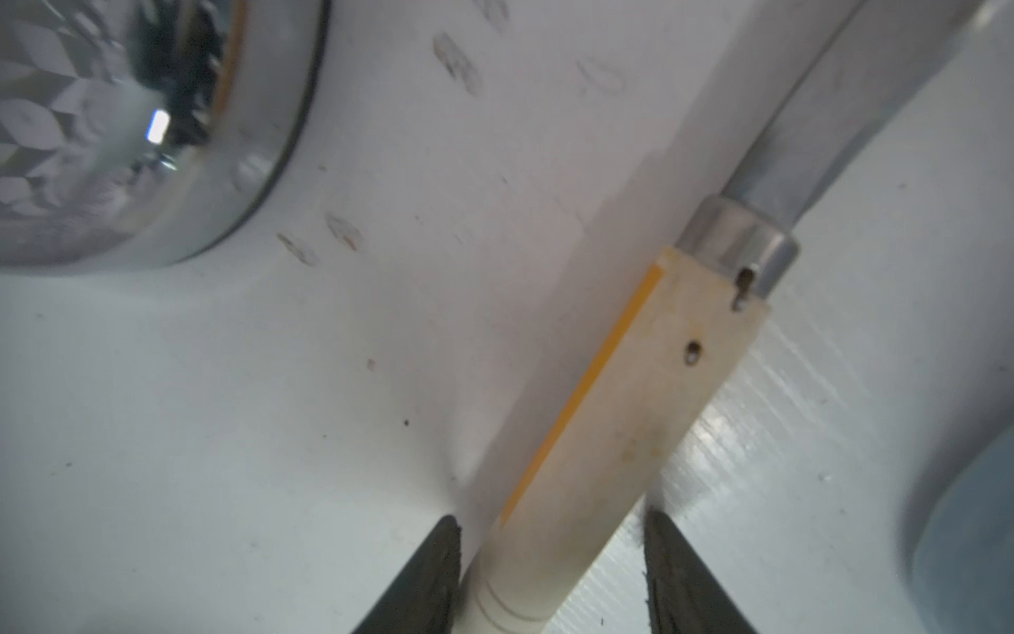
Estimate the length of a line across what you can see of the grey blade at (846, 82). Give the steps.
True size ≈ 1.5 cm
Endpoints: (819, 57), (886, 120)
Apparent size = √((886 - 819)² + (120 - 57)²) = 92 px
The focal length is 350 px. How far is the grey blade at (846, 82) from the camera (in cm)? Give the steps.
Depth = focal length × true size / apparent size = 350 × 1.5 / 92 = 5.7 cm
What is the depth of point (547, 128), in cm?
6.6
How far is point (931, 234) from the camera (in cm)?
6.2
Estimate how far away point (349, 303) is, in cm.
8.3
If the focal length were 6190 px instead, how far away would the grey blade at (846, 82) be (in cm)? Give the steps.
Depth = focal length × true size / apparent size = 6190 × 1.5 / 92 = 100.9 cm
